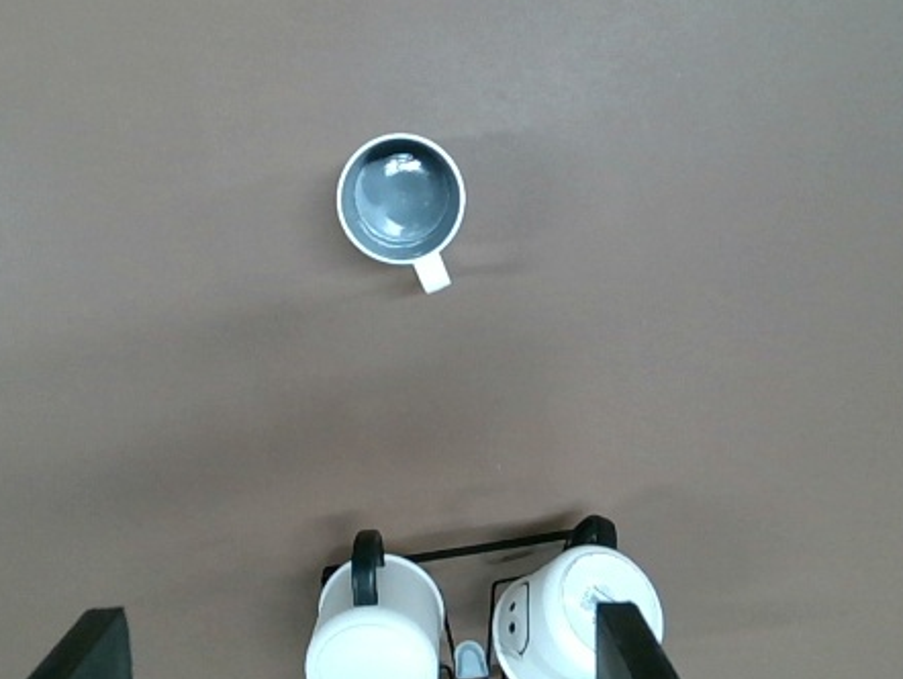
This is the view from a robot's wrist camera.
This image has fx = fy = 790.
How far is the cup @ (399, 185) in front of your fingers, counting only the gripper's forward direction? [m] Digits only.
0.418
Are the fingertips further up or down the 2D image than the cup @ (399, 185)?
down
